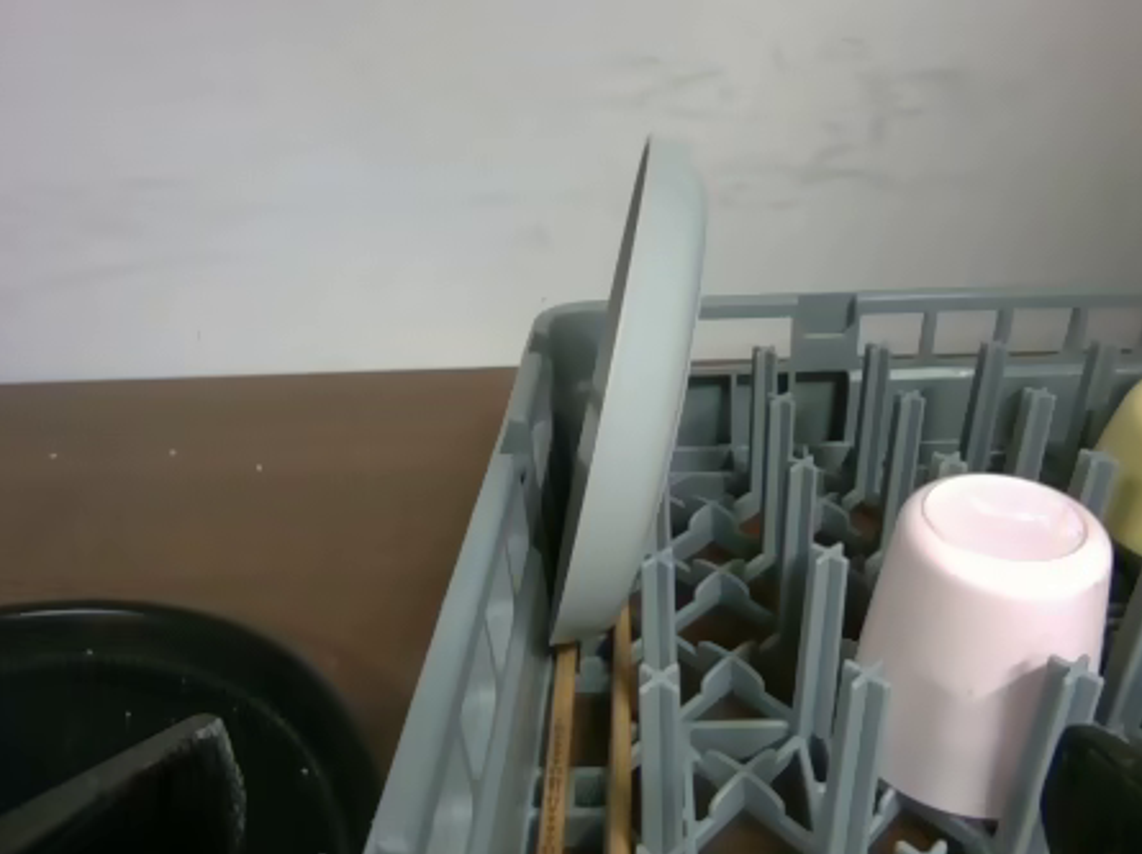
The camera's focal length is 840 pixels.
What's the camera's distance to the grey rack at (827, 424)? About 0.466 m.
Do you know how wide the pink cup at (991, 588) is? My estimate is 0.049 m.
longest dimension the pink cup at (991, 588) I'd put the pink cup at (991, 588) at 0.100 m.
